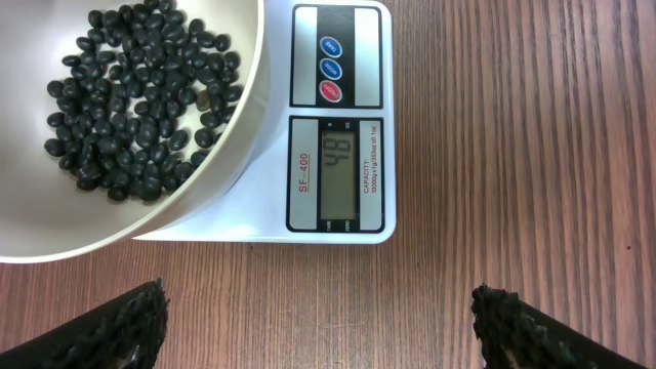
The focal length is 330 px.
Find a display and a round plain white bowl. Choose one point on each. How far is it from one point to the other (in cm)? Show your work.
Display: pixel (338, 139), depth ≈ 19.6 cm
Round plain white bowl: pixel (59, 221), depth ≈ 15.8 cm
Offset in the image plane ≈ 14.2 cm
Depth offset = 19.6 - 15.8 = 3.8 cm
Total distance = √(offset in the image plane² + depth offset²) = √(14.2² + 3.8²) = 14.7 cm
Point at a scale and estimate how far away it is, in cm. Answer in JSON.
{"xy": [311, 195], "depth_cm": 19.1}
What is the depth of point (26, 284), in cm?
22.0
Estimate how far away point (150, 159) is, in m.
0.177
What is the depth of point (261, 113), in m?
0.143
